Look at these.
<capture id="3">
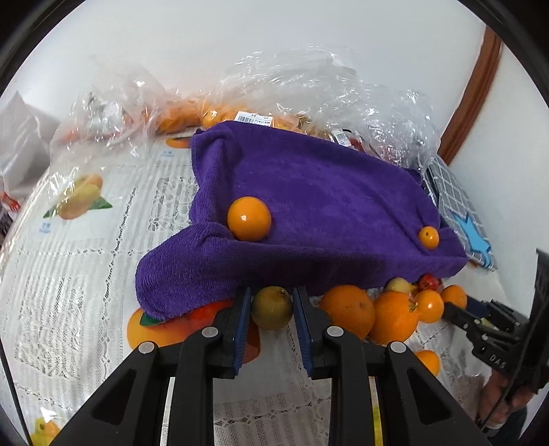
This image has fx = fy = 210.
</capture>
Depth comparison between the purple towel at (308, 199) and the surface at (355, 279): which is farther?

the purple towel at (308, 199)

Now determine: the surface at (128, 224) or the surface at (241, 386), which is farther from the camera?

the surface at (128, 224)

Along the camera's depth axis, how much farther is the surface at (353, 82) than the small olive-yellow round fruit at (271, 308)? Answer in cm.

20.7 centimeters

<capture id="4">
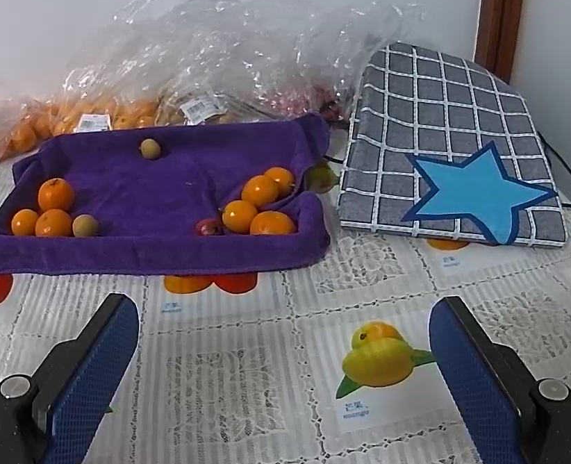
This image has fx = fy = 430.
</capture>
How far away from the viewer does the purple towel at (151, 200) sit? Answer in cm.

45.2 centimeters

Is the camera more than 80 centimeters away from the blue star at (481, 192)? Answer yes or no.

no

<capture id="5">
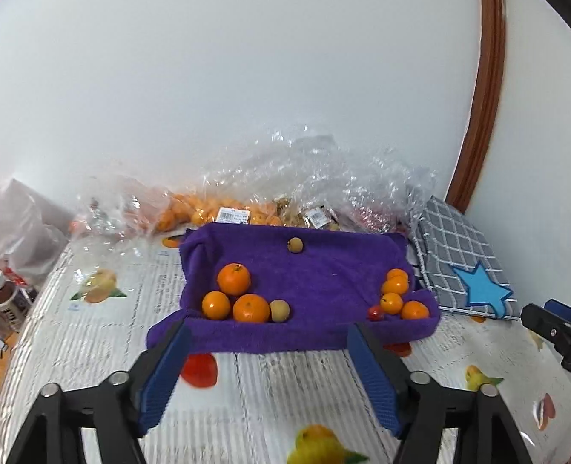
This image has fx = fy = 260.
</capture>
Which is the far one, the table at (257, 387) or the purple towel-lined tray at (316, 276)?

the purple towel-lined tray

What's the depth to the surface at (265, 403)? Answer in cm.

21.3 centimeters

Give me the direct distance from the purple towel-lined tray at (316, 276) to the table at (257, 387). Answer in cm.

19.7 centimeters

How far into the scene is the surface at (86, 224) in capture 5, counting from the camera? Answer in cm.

30.8 centimeters

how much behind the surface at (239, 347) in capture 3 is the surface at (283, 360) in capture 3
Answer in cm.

4.0 centimeters

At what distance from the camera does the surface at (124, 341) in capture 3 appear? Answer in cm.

9.3 centimeters

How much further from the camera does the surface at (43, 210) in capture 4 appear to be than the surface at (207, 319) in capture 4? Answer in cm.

7.9 centimeters

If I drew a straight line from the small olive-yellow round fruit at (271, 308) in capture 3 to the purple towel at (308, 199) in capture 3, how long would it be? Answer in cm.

14.5 centimeters

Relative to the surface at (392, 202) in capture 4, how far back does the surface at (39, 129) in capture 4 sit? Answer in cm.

16.3 centimeters

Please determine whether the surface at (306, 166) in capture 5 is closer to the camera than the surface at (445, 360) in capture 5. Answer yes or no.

no

